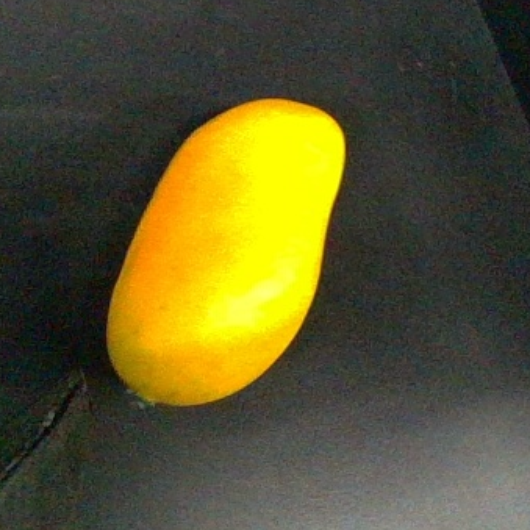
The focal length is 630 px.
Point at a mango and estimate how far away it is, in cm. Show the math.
Pixel: (218, 277)
Edge pixels: (139, 221), (316, 285)
Size in pixels = sqrt((316 - 139)**2 + (285 - 221)**2) = 188 px
Actual size ~ 5.7 cm
Depth = focal length * actual size / size in pixels = 630 * 5.7 / 188 = 19.1 cm
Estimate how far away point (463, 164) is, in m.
0.265
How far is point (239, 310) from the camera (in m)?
0.174
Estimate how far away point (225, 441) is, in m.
0.207
